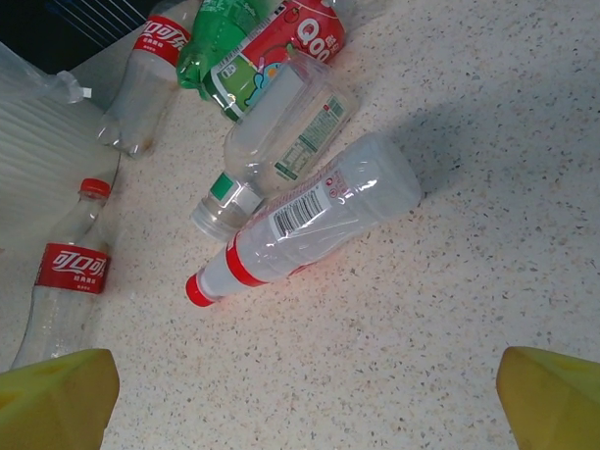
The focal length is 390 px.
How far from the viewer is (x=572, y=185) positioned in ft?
0.728

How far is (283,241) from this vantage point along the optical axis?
0.256 meters

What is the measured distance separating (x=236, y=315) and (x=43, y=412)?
25.9cm

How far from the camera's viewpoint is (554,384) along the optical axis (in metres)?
0.074

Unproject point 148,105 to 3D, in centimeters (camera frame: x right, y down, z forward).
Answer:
(-17.7, -14.0, 44.6)

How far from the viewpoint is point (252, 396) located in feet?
0.959

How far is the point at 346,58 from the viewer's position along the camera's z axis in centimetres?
34.4

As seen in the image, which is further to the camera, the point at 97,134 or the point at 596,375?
the point at 97,134

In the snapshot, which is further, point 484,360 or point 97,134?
point 97,134

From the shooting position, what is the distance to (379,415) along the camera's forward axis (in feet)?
0.788

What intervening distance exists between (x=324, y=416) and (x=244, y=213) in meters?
0.163

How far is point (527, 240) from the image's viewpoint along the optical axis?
0.226 meters

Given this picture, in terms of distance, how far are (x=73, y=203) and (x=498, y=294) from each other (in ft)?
1.459

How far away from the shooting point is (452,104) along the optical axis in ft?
0.908

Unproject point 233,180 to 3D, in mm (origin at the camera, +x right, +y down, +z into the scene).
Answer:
(-52, -35, 304)

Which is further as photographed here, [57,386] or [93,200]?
[93,200]

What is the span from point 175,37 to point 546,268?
43.0cm

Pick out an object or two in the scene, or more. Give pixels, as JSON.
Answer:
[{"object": "clear red-capped bottle", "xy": [309, 223]}]
